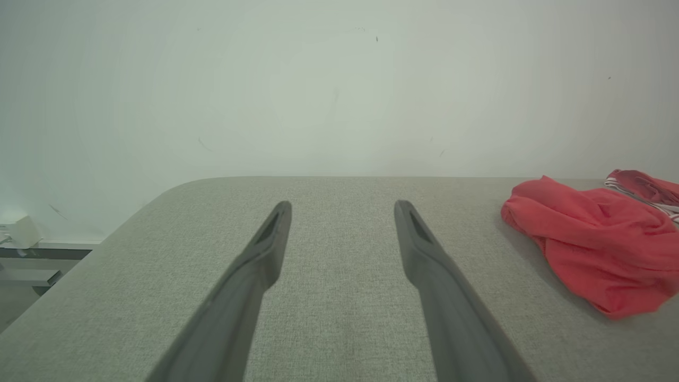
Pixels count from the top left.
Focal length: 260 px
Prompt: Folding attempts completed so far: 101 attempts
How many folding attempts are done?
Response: So far, 101 attempts have been completed.

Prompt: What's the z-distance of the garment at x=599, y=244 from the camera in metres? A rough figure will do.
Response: 0.22 m

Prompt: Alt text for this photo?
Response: A two-fingered gripper reaches over a grey surface with crumpled red fabric on the right and a pale wall behind.

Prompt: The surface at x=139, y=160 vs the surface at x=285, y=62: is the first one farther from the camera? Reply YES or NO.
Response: YES

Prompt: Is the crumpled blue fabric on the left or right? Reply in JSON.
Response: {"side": "right", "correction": "the crumpled fabric is red, not blue"}

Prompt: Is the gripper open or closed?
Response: The gripper is open, with a clear gap between its two fingers.

